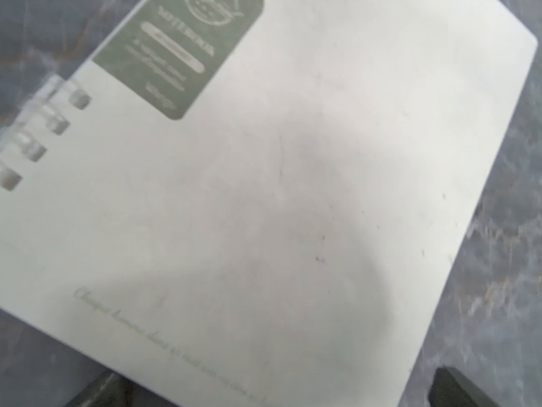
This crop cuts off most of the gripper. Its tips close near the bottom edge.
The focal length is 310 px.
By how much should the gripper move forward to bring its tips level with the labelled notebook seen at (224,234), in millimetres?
35 mm
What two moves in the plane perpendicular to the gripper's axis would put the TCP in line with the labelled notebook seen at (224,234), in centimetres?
Left by 1.8 cm and up by 3.1 cm
